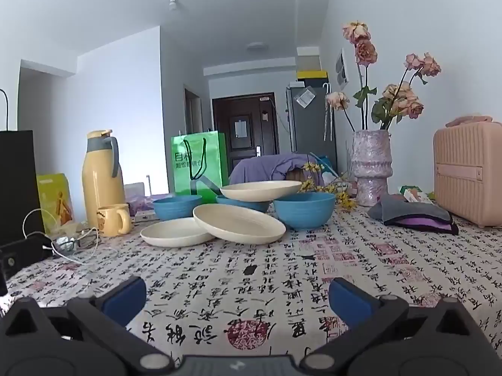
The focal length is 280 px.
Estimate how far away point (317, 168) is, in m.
0.797
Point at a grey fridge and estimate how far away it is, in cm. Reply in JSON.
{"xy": [305, 121], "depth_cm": 322.0}
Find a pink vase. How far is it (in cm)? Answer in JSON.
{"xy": [370, 158], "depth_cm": 76.5}
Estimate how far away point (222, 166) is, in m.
0.908
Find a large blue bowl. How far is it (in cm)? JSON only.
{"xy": [299, 210], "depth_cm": 57.3}
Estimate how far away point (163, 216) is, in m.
0.745
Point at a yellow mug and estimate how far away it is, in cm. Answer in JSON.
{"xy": [113, 217], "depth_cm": 68.8}
